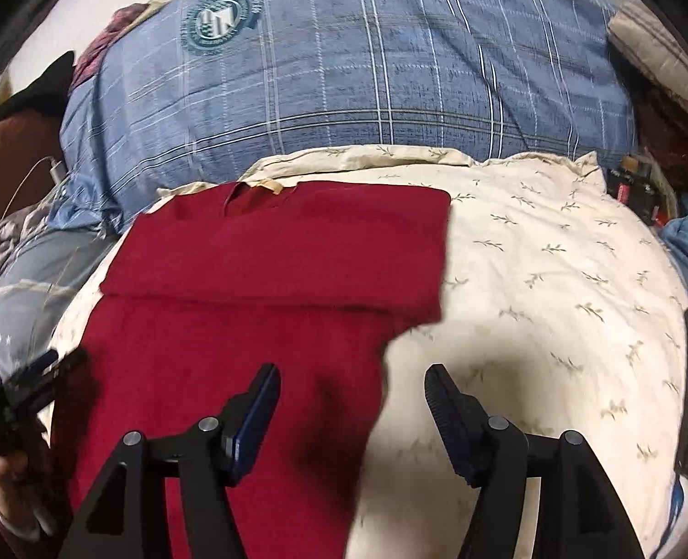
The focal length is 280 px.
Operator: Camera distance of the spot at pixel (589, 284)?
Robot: 6.2 in
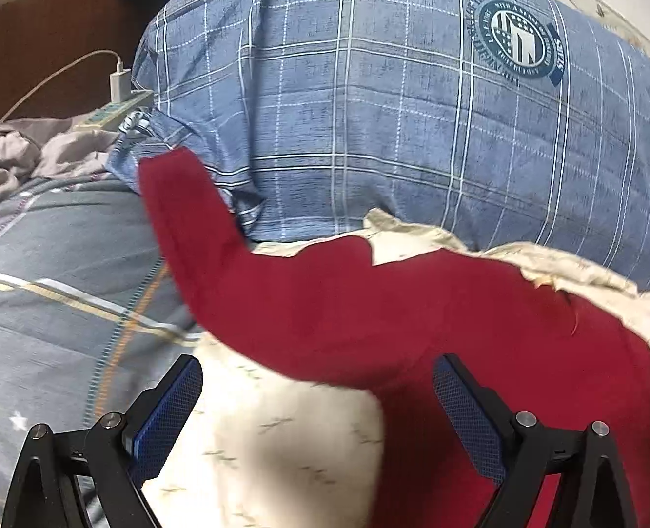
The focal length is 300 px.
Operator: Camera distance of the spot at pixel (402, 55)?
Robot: 16.7 in
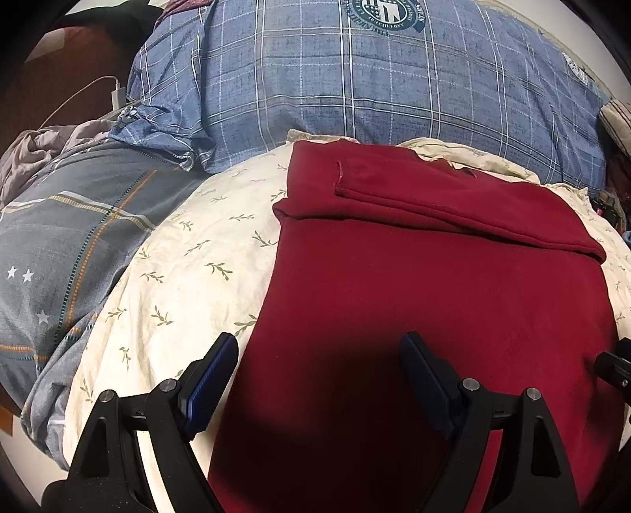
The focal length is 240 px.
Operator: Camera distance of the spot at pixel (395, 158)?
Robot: 11.8 in
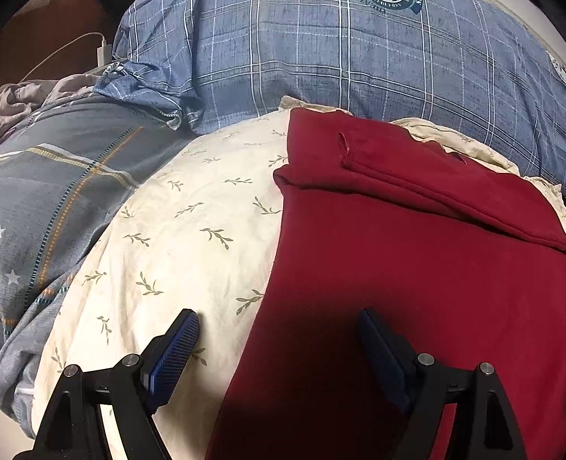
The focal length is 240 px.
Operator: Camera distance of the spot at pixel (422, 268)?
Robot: 5.9 in
